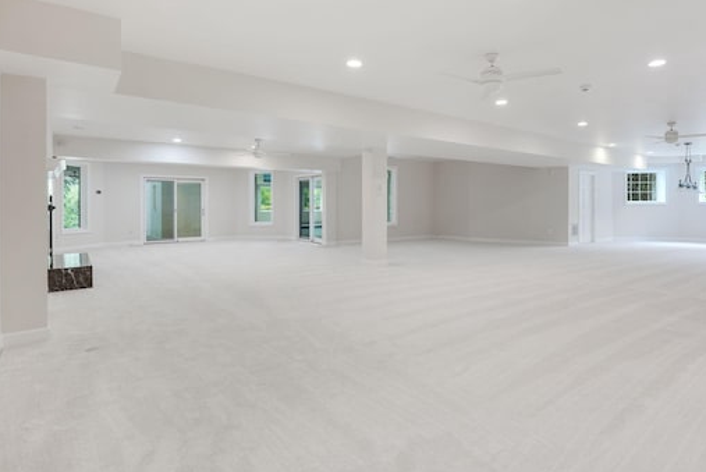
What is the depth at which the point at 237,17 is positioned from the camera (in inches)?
145

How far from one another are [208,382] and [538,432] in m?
2.06

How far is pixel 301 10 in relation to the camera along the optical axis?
349 centimetres

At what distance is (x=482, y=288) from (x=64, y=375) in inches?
182

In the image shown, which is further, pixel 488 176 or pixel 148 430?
pixel 488 176

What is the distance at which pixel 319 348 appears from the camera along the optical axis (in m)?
3.62

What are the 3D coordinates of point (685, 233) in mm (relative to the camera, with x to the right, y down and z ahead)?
(10371, -87, 12780)

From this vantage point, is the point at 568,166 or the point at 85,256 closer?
the point at 85,256

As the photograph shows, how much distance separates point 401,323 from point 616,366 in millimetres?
1892

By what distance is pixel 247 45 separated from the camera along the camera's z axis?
430 centimetres

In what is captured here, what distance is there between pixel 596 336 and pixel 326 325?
2470mm

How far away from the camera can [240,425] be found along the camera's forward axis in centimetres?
242

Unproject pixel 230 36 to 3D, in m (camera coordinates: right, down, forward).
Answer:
(-1.13, -1.86, 4.10)

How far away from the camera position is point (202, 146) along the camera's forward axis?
11.0 metres

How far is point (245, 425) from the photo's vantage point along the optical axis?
7.92 ft

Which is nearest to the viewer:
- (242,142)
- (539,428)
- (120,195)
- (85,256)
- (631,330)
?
(539,428)

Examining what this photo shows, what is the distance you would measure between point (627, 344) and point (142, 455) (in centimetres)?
352

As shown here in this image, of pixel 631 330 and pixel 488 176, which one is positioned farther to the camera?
pixel 488 176

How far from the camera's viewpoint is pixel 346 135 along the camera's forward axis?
697 cm

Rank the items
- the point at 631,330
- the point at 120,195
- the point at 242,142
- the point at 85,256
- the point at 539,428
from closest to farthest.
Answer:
the point at 539,428 < the point at 631,330 < the point at 85,256 < the point at 242,142 < the point at 120,195

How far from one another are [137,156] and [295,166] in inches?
145

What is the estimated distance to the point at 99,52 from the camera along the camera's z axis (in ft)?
12.0

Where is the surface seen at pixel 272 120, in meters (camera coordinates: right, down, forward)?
(-1.04, -1.52, 5.76)
